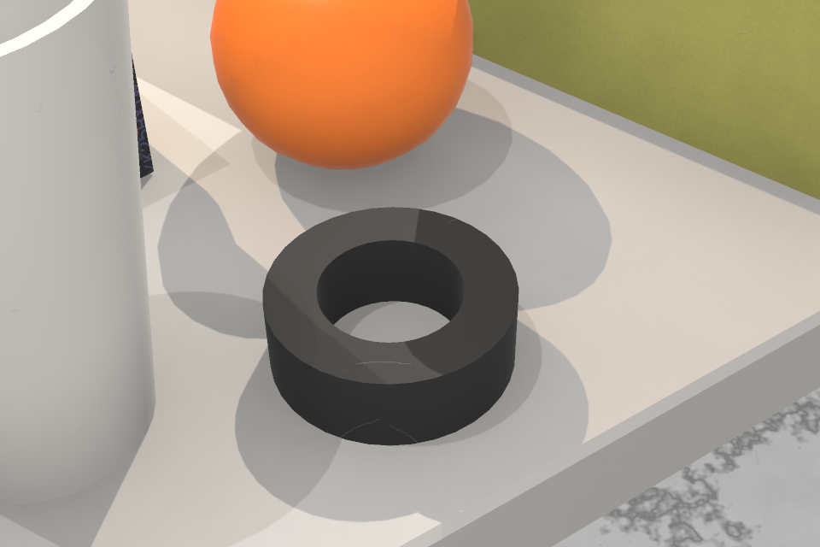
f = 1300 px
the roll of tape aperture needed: 2.1 inches
